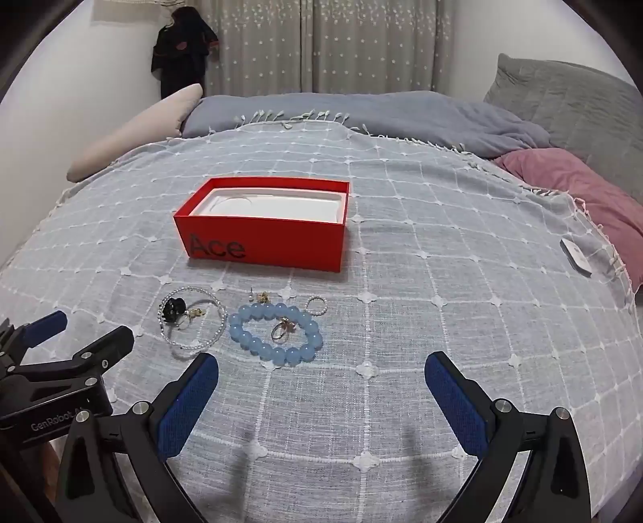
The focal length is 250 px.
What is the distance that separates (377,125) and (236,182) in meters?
0.574

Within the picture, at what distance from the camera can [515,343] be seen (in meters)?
0.182

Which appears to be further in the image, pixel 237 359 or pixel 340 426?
pixel 237 359

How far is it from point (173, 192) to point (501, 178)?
0.779 metres

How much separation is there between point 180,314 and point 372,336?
0.575ft

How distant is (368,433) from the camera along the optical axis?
0.142 metres

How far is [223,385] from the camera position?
16.4cm

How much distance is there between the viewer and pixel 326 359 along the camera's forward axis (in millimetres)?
182

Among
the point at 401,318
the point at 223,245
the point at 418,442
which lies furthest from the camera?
the point at 223,245

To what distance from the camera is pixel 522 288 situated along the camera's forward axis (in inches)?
9.17

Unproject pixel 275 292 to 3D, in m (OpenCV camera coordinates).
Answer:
(-0.044, 0.008, 0.228)

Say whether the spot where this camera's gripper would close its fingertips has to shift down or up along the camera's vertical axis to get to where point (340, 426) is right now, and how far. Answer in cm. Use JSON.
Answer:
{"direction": "down", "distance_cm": 5.9}

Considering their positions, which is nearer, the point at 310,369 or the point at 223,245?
the point at 310,369

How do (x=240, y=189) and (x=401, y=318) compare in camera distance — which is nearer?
(x=401, y=318)

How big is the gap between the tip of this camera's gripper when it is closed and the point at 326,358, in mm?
57

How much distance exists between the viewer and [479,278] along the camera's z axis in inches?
9.57

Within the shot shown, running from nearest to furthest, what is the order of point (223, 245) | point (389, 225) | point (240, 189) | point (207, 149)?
point (223, 245) → point (240, 189) → point (389, 225) → point (207, 149)

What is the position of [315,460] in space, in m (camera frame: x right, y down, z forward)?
(-0.005, 0.112, 0.129)

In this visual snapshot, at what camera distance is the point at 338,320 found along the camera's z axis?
20.7 cm

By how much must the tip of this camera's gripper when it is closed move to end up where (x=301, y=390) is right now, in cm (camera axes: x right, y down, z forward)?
(-1.6, 3.9, 3.6)

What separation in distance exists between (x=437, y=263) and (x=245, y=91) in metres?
2.402

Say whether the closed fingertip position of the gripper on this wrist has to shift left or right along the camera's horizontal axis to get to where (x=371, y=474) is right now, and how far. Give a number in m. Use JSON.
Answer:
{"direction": "right", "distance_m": 0.030}

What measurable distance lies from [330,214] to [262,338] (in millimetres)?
143

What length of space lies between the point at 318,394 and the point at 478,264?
0.237 metres

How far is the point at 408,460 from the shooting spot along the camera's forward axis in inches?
4.98

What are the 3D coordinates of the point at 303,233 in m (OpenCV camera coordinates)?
(-0.017, -0.044, 0.218)

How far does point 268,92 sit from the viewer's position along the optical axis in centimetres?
171.5
